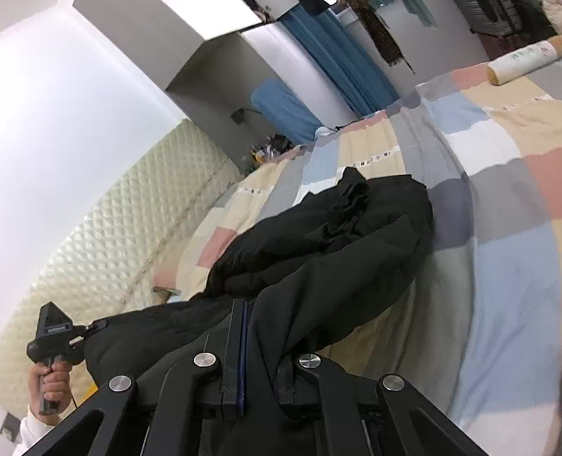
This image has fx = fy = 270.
**Is it the spot at (168,196) or the spot at (198,139) that's closer to the camera? Answer in JSON.**
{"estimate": "spot at (168,196)"}

**Is it the padded headboard at (112,277) or the spot at (402,160) that's closer to the camera? Answer in JSON.**
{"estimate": "spot at (402,160)"}

**Is it the spot at (163,226) or the spot at (245,171) that's closer to the camera? Answer in JSON.**
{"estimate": "spot at (163,226)"}

**Is it the spot at (22,177) or the spot at (347,92) that's closer to the camera? Answer in JSON.**
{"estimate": "spot at (22,177)"}

**How far from the padded headboard at (112,277) is the spot at (168,196) in centimeters? No need to be exact. Answer in JSON.**
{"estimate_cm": 47}

**Please give distance of the spot at (163,226) from the spot at (347,92). (in centimeters) No need to be exact. Answer in JSON.**
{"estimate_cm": 181}

